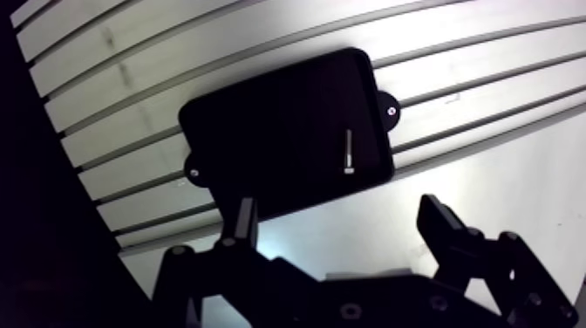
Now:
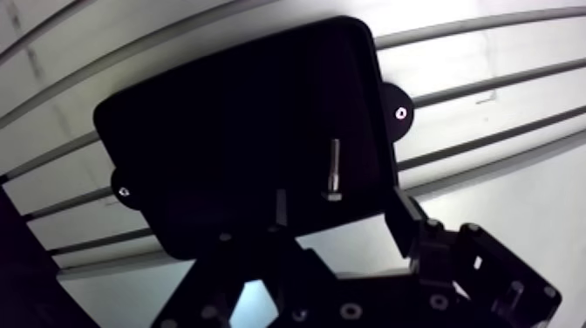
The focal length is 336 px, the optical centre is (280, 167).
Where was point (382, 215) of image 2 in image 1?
[383, 187]
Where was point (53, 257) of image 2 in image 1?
[116, 238]
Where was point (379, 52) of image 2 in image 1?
[375, 71]
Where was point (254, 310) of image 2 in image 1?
hidden
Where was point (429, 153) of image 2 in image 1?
[414, 141]
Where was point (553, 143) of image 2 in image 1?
[512, 131]
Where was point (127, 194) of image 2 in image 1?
[197, 174]
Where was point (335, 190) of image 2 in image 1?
[349, 166]
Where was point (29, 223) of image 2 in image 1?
[98, 208]
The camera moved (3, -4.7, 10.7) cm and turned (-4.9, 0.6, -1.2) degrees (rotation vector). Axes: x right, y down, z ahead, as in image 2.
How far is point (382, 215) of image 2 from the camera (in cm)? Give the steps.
Match in image 1: (383, 187)
Lens distortion: small
With the camera's turn undone = (383, 187) rotated by (4.9, -0.6, 1.2) degrees = (379, 160)
Parallax in y = 160 - 215 = -55 px
Pixels from centre = 160 - 167 = -7 px
Depth = (focal length × move down - pixels from centre × move ahead) / parallax = (336 × (-4.7) - (-7) × 10.7) / (-55) = (-1579.2 - (-74.9)) / (-55) = -1504.3 / (-55) = 27.4 cm
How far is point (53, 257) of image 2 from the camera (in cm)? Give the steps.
Match in image 1: (116, 238)
Lens distortion: too large to triangulate
Depth ≈ 30.7 cm
